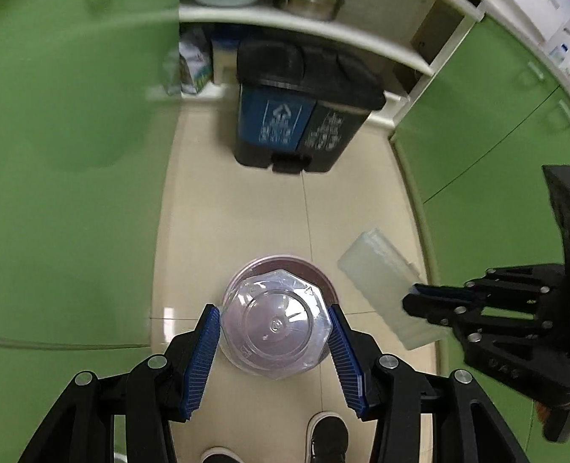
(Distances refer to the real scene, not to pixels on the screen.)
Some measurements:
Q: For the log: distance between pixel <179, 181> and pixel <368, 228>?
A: 661 millimetres
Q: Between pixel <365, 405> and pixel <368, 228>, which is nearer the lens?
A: Pixel <365, 405>
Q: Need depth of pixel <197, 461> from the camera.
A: 471 millimetres
